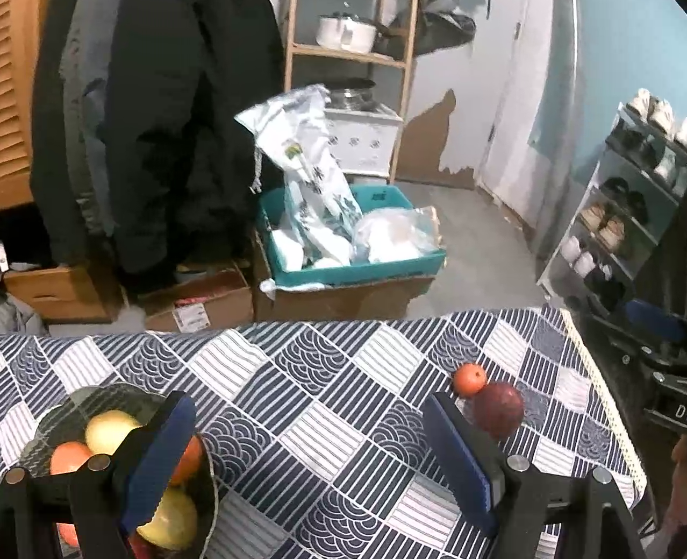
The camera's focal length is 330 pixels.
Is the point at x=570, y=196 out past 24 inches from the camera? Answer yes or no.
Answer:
yes
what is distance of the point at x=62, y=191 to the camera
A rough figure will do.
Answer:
43 centimetres
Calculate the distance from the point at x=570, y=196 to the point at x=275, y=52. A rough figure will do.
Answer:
141 centimetres
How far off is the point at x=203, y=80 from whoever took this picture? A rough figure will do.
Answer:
45 centimetres
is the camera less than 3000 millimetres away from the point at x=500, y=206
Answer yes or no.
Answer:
yes
